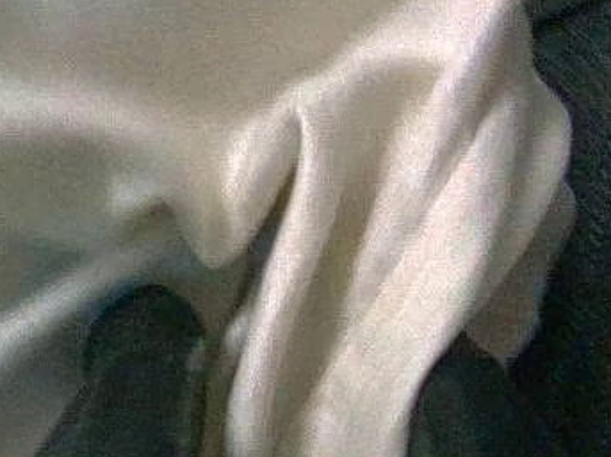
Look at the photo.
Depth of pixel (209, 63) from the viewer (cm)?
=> 8
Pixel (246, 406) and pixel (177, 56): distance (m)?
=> 0.04
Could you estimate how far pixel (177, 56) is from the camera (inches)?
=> 3
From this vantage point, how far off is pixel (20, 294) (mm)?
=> 79
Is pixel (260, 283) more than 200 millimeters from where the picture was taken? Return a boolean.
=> False
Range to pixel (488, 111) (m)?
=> 0.09
